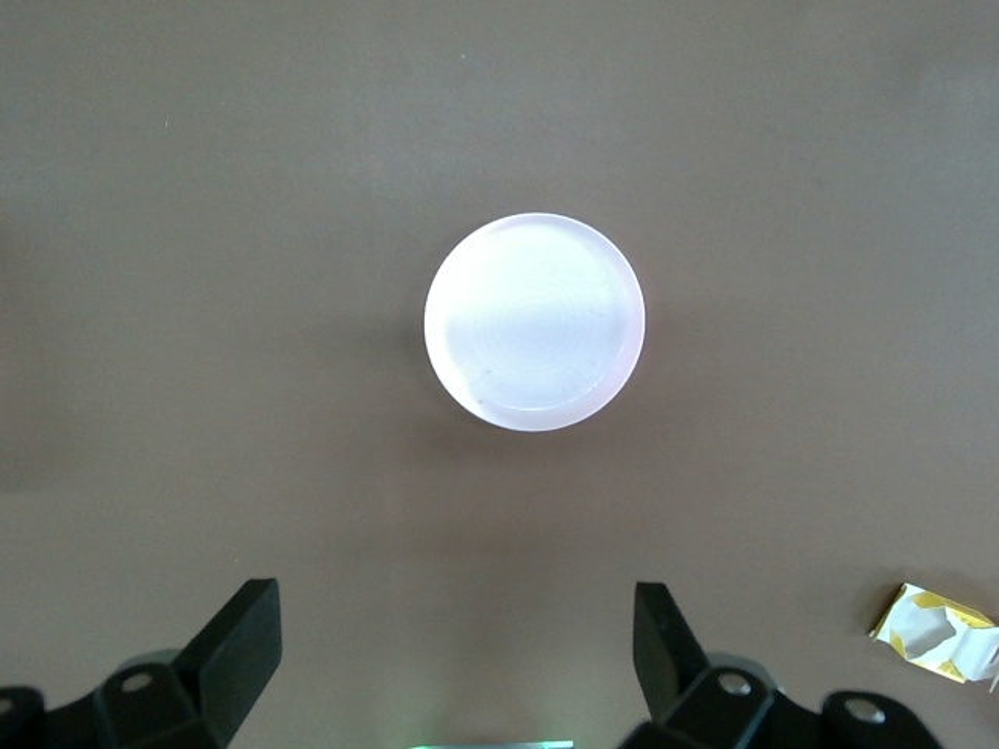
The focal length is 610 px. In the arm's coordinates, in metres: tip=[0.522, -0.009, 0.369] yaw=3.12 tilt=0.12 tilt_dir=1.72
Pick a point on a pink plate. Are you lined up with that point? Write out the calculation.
Pink plate: pixel (536, 320)
Spot straight below the gripper: (477, 348)
Offset right in the picture ≈ 0.050 m
Offset up in the picture ≈ 0.024 m
Picture right, in the arm's axes = (cos(yaw), sin(yaw)) = (cos(3.12), sin(3.12)) = (-1.000, 0.022)
Picture up, in the arm's axes = (-sin(yaw), cos(yaw)) = (-0.022, -1.000)
Move = offset right * picture right + offset up * picture up = 0.050 * (-1.000, 0.022) + 0.024 * (-0.022, -1.000) = (-0.051, -0.023) m
Target = tip + move = (0.522, -0.009) + (-0.051, -0.023) = (0.471, -0.032) m
Distance to move = sqrt((-0.051)^2 + (-0.023)^2) = 0.056 m
Lined up (within 0.02 m)? 0.056 >= 0.02, so no
